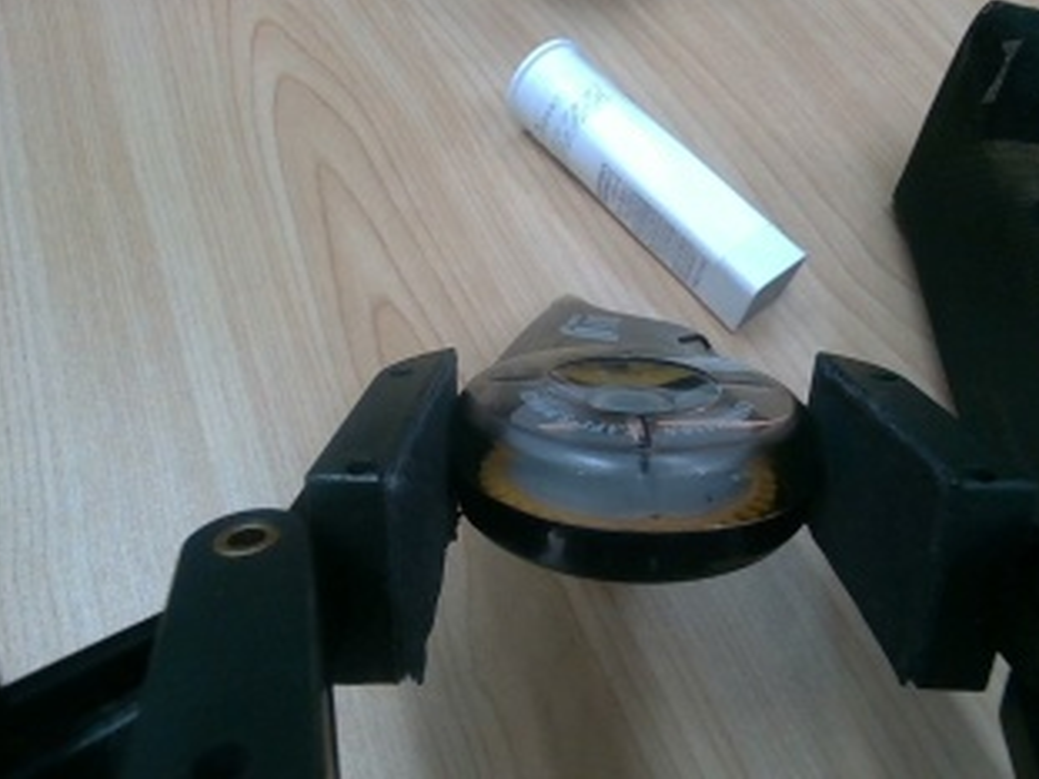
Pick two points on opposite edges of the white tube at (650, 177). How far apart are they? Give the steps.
True span ≈ 2.5 cm
Endpoints: (612, 216), (682, 145)
Span in the image = √((682 − 612)² + (216 − 145)²) = 100 px
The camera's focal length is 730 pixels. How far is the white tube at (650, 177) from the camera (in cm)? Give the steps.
Distance from the camera = focal length × true span / span in the image = 730 × 2.5 / 100 = 18.2 cm
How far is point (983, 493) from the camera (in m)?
0.069
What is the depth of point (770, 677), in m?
0.142
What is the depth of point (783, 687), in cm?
14.1
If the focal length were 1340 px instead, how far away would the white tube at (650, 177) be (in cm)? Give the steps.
Distance from the camera = focal length × true span / span in the image = 1340 × 2.5 / 100 = 33.5 cm
